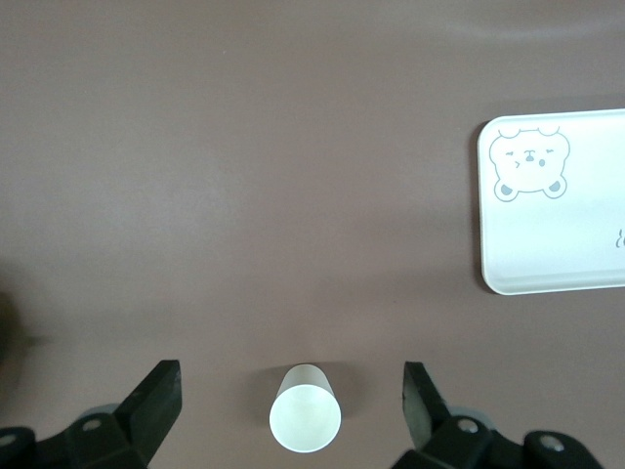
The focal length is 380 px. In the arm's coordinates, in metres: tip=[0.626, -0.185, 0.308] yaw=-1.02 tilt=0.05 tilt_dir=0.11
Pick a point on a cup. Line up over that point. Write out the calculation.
Cup: at (307, 410)
Going straight down, the gripper lands at: (302, 278)
Error right in the picture ≈ 0.003 m
Error up in the picture ≈ -0.136 m
Picture right, in the arm's axes = (cos(yaw), sin(yaw)) = (cos(-1.02), sin(-1.02)) = (0.523, -0.852)
Picture up, in the arm's axes = (-sin(yaw), cos(yaw)) = (0.852, 0.523)
Move = error right · picture right + error up · picture up = 0.003 · (0.523, -0.852) + (-0.136) · (0.852, 0.523) = (-0.114, -0.074) m
New position = tip + move = (0.626, -0.185) + (-0.114, -0.074) = (0.512, -0.259) m
Length of the move = √((-0.114)² + (-0.074)²) = 0.136 m
Lined up before moving (within 0.02 m)? 0.136 ≥ 0.02, so no
